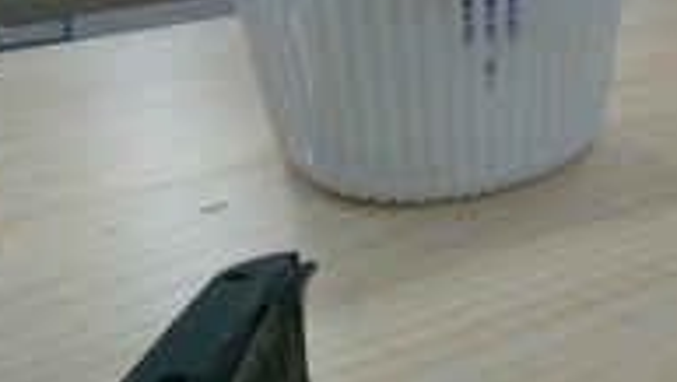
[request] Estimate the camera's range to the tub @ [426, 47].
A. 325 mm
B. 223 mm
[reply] B
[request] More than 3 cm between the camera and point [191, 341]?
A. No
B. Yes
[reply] B
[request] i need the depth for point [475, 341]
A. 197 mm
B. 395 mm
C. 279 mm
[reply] A
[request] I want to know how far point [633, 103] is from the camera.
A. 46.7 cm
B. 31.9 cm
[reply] B
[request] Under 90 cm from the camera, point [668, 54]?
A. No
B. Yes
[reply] B
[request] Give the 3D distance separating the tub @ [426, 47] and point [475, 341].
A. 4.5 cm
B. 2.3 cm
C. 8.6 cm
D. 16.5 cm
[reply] C
